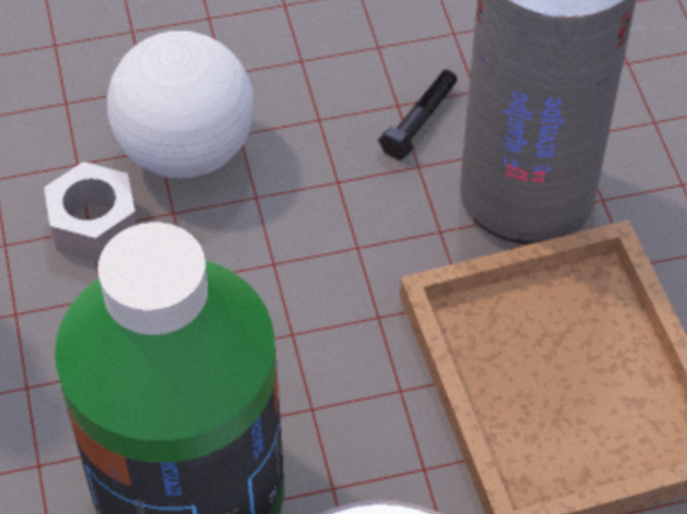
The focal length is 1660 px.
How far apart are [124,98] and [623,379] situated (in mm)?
213

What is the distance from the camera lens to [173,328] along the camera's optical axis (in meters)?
0.470

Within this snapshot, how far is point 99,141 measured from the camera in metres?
0.672

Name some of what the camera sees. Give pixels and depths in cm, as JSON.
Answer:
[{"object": "can", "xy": [545, 67], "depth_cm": 55.4}, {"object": "ball", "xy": [180, 104], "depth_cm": 61.7}, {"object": "bolt", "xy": [415, 117], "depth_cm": 66.6}]

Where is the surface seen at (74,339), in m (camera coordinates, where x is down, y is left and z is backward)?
(0.024, 0.080, -0.492)

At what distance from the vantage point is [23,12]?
713mm

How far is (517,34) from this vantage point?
54.7 cm

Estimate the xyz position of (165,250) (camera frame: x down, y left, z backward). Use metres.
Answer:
(-0.002, 0.051, -0.471)

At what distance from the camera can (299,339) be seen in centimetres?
61.6

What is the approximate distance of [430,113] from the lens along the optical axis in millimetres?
671

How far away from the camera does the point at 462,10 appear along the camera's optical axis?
71.4 cm

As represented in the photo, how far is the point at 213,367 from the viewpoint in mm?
482
